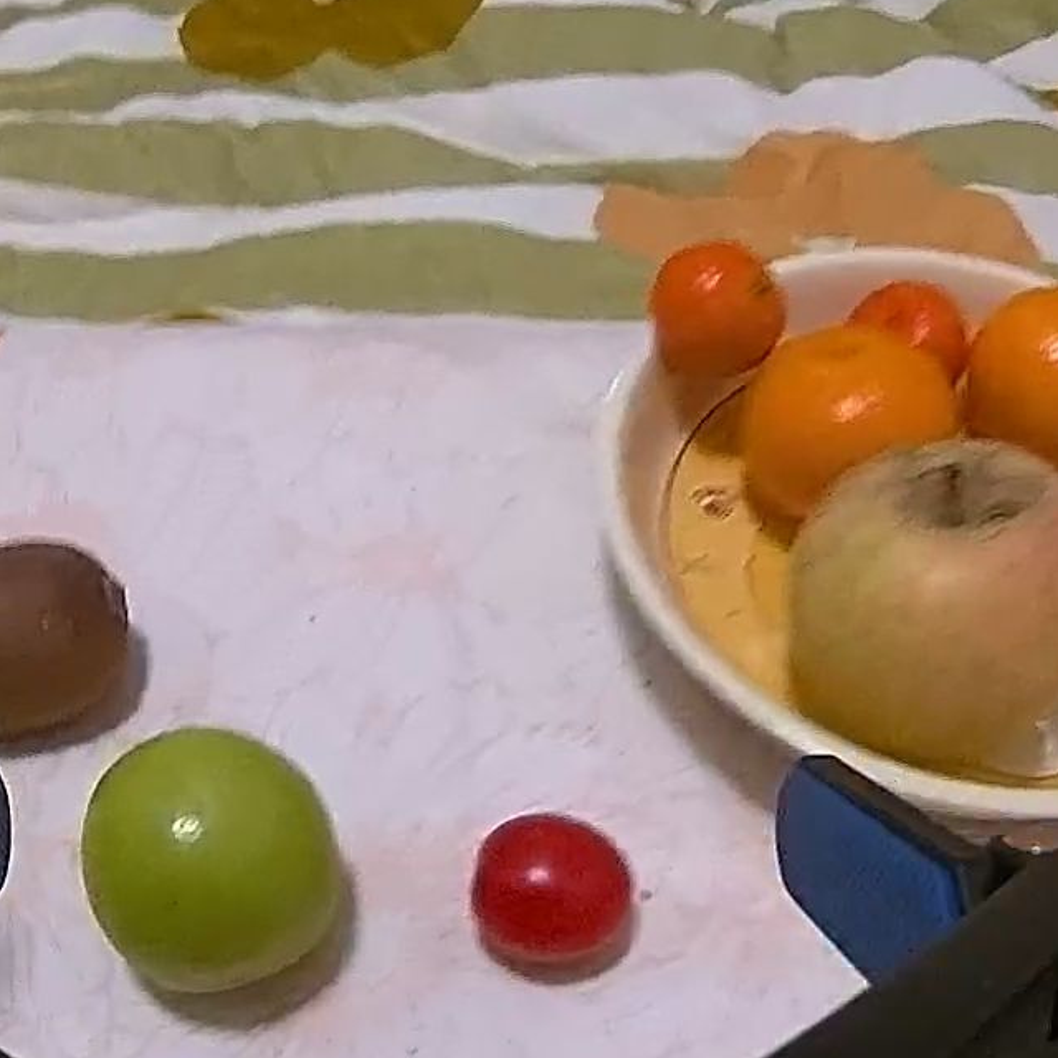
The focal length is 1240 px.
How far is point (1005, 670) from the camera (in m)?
0.223
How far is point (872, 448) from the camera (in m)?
0.290
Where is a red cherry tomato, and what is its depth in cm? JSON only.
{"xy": [552, 888], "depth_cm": 23.6}
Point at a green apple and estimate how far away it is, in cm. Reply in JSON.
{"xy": [214, 873], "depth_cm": 22.4}
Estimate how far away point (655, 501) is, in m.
0.322
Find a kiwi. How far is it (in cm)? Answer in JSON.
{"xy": [12, 642], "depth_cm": 28.4}
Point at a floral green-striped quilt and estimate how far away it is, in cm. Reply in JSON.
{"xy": [30, 96], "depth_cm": 91.1}
